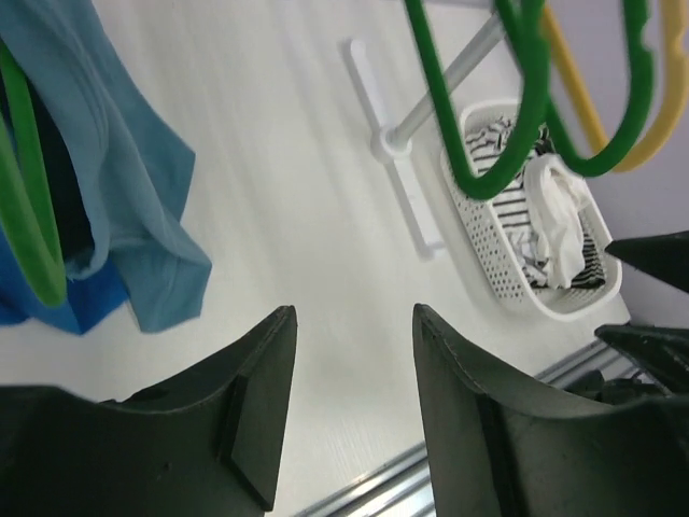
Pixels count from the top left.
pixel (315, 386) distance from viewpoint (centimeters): 49.9
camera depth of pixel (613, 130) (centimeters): 78.6
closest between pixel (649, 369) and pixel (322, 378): pixel (649, 369)
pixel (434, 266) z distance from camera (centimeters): 62.7
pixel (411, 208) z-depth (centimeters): 61.9
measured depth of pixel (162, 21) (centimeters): 55.3
